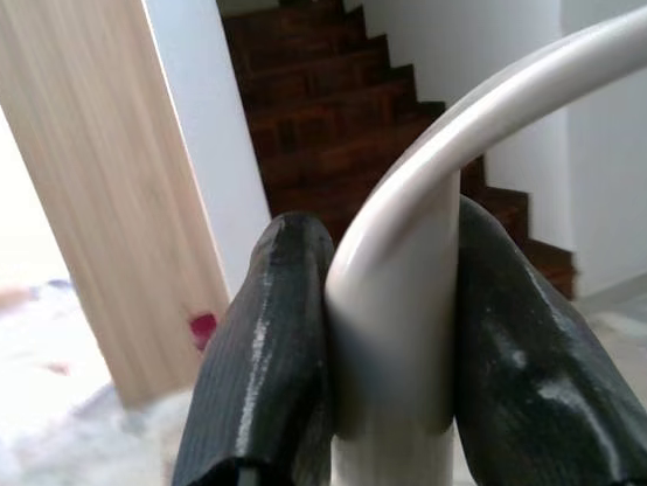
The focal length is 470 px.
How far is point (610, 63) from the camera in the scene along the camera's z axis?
88 millimetres

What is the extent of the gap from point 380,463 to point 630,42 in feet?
0.286

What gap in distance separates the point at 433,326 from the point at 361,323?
0.40 inches

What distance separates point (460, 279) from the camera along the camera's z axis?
0.069 metres

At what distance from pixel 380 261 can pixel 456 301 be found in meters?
0.015

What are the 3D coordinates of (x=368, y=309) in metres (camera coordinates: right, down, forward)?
(0.006, 0.009, 0.065)

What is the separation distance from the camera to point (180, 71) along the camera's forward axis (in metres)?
0.979

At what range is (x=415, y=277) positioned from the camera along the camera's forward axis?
6.3 cm

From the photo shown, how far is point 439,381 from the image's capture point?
0.069 meters

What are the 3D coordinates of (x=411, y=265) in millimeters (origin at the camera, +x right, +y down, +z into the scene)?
(12, 3, 62)

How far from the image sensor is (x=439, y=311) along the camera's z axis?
0.216ft

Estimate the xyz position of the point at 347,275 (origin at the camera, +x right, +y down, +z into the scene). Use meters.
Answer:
(0.003, 0.004, 0.065)

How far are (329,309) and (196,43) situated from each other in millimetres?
1035

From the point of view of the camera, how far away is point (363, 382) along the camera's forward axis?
6.9cm

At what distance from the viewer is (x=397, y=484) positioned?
0.079m

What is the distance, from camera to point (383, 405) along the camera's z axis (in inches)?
2.78

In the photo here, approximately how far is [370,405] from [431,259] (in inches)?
0.98
